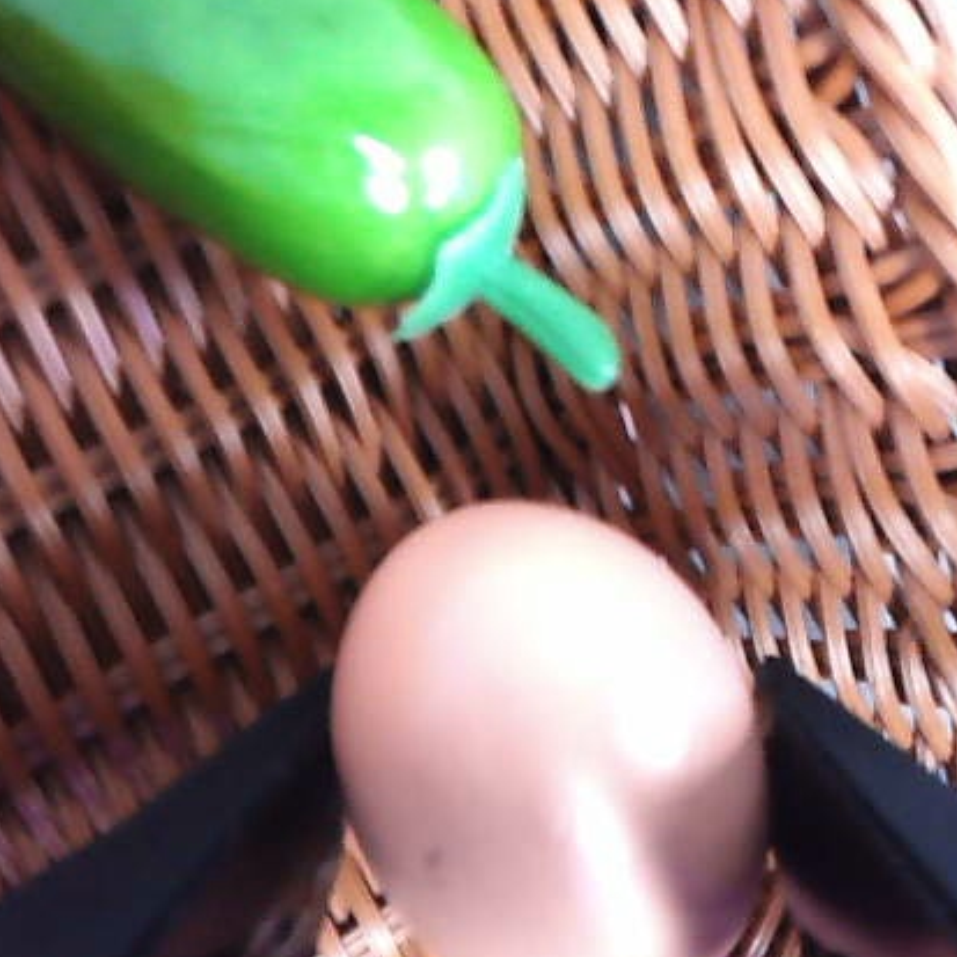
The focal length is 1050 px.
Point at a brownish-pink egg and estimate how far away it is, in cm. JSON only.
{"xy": [554, 749], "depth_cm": 8.9}
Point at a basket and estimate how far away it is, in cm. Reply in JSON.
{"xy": [842, 344], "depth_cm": 11.2}
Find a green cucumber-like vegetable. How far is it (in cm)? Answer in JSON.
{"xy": [191, 66], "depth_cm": 9.2}
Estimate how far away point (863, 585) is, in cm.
12.5
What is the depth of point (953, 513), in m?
0.114
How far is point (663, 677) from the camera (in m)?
0.094
